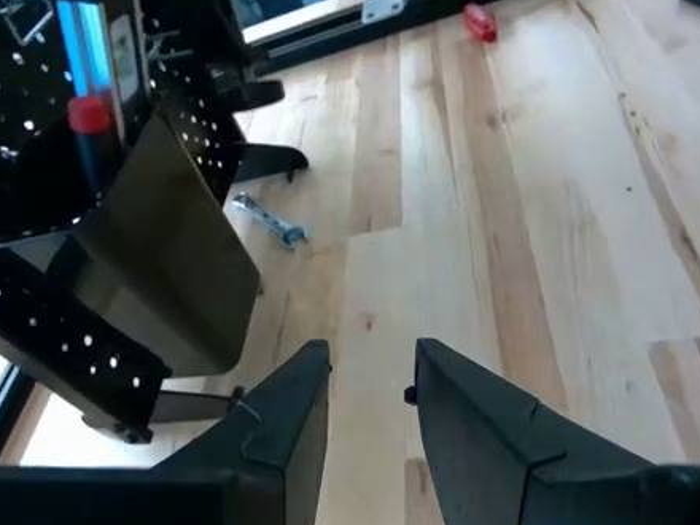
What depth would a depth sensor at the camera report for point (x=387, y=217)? 413 mm.
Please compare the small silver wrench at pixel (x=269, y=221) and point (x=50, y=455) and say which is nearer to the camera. Point (x=50, y=455).
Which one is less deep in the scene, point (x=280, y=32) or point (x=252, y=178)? Point (x=252, y=178).
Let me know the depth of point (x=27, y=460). 369 mm.
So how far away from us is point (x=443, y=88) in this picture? 507 mm.
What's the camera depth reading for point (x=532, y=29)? 520 mm.
